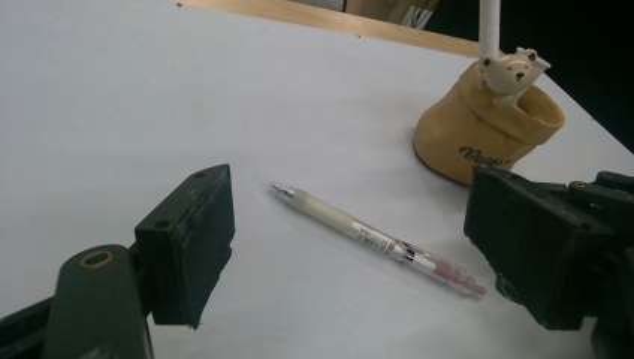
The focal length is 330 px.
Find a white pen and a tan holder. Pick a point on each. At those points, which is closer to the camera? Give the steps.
White pen: at (423, 261), depth ≈ 19.8 cm
Tan holder: at (471, 133), depth ≈ 23.7 cm
Comparison: 19.8 < 23.7
Closer: white pen
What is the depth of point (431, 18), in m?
1.417
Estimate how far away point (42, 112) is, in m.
0.177
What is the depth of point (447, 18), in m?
1.338
